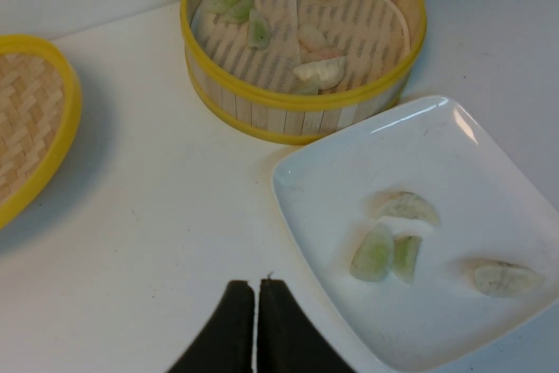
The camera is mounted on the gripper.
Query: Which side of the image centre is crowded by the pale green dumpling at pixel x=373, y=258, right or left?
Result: Right.
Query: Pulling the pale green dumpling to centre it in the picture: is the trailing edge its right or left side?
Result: Right.
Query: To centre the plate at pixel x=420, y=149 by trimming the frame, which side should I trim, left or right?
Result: Left.
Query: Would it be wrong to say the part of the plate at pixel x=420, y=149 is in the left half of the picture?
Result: Yes.
